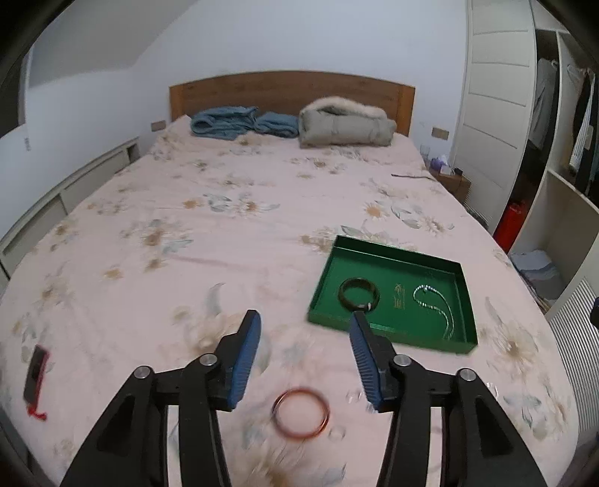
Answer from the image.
distance camera to pixel (x=155, y=402): 2.2 in
measured depth of pixel (x=422, y=288): 16.6 in
pixel (x=374, y=215) distance from lens: 25.1 in
pixel (x=227, y=181) camera distance: 31.0 in
pixel (x=283, y=294) camera depth: 15.9 in
pixel (x=397, y=114) or pixel (x=418, y=229) nearer camera: Pixel (x=418, y=229)
pixel (x=283, y=294) ↔ pixel (x=422, y=288) distance: 10.9 in
3D distance between pixel (x=227, y=181) and pixel (x=155, y=402): 32.9 in
